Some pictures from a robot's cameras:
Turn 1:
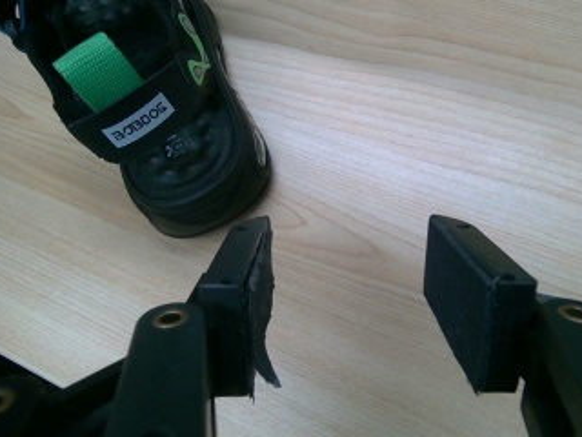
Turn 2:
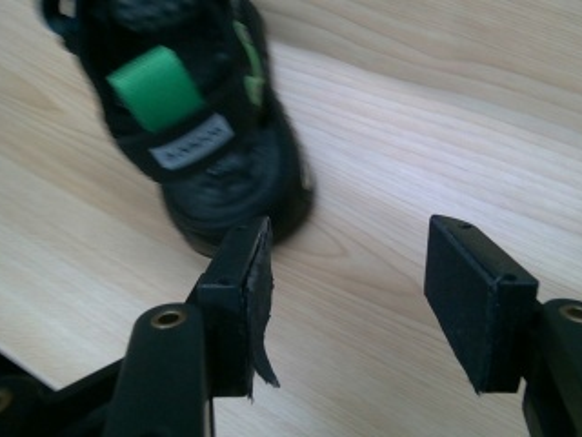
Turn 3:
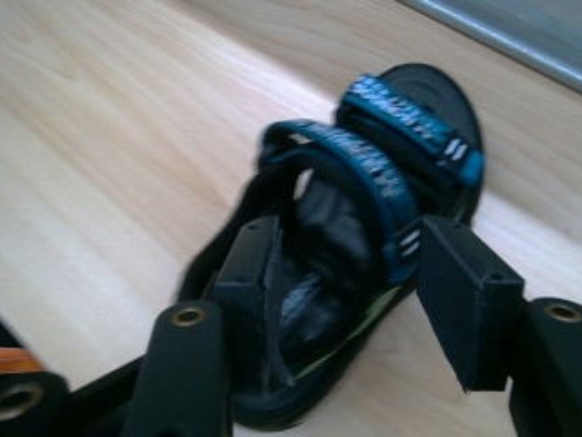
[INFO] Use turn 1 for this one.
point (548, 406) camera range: 62 mm
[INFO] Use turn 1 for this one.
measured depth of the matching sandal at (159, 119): 148 mm
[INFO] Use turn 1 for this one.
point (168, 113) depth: 149 mm
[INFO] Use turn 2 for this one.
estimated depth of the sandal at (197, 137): 131 mm
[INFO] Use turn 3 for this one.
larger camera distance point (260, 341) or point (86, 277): point (86, 277)
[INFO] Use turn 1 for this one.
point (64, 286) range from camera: 215 mm
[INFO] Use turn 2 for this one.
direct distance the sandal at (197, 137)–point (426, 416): 143 mm
